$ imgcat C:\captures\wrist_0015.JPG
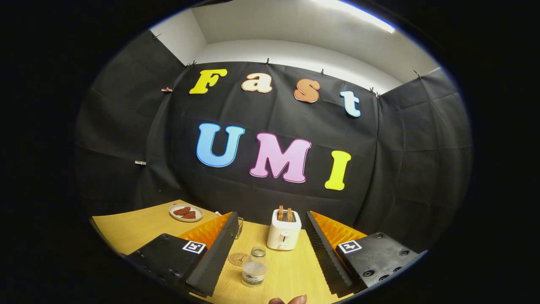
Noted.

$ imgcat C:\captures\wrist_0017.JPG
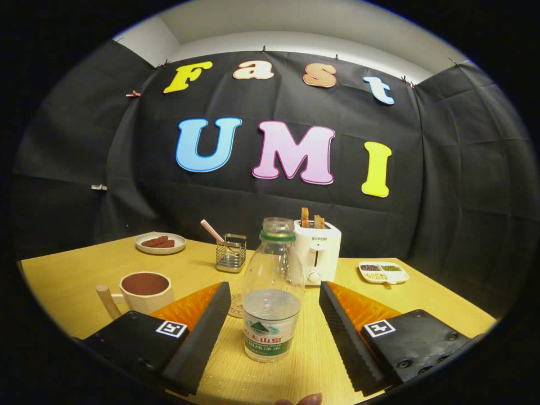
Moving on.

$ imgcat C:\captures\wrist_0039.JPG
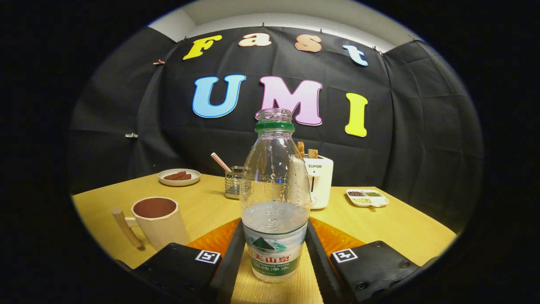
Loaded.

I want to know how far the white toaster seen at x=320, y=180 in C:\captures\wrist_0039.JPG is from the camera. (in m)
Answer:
0.34
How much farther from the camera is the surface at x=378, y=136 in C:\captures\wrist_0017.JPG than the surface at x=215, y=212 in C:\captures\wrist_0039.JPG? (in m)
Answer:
0.42
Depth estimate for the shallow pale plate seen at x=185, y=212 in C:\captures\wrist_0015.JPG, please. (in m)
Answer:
0.59
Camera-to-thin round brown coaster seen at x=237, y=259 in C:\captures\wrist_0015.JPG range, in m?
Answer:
0.33
